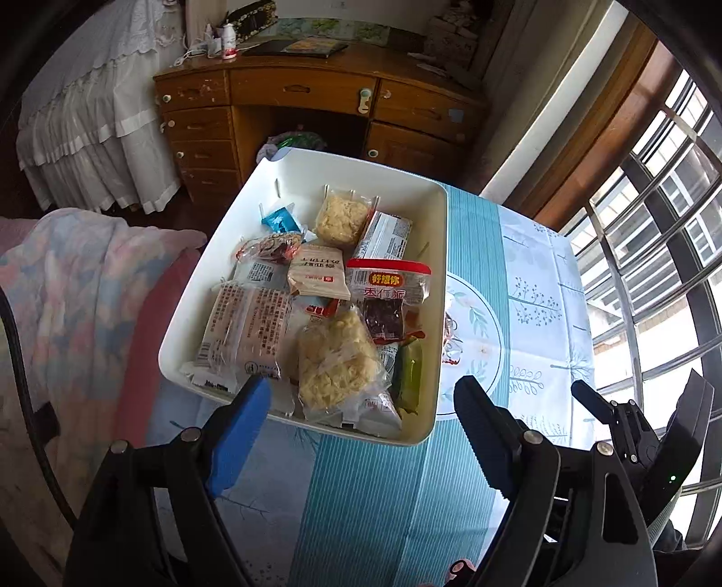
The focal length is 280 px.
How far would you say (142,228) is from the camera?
0.48 metres

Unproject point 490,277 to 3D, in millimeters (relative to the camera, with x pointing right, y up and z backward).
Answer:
(202, 44, -394)

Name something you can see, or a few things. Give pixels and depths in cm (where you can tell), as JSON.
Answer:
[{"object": "metal grille", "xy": [654, 225]}, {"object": "red-labelled date pack", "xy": [388, 289], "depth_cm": 27.0}, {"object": "white bin", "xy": [316, 159], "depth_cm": 33.3}, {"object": "teal tablecloth", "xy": [374, 497], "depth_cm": 24.8}, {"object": "pastel blanket", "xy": [67, 294]}, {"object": "wooden desk", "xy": [316, 95], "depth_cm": 66.9}]

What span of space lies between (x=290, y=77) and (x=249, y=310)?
31.51 inches

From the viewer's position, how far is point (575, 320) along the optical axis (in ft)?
1.29

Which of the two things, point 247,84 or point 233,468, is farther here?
point 247,84

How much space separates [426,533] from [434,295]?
0.907 feet

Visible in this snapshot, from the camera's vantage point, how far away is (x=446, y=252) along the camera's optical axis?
11.10 inches

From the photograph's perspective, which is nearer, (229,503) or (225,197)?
(229,503)

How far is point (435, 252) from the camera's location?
1.031 feet

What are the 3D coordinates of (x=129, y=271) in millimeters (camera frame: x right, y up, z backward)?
(-448, 68, -403)

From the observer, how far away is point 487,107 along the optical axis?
61.0cm

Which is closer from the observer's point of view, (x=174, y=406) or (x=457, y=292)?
(x=174, y=406)

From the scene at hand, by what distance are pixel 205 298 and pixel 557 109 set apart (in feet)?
2.48

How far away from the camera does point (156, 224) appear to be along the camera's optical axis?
1.06 meters

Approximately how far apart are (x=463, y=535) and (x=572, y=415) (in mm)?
252

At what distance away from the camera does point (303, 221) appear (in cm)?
37.8

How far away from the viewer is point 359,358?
19.7 centimetres
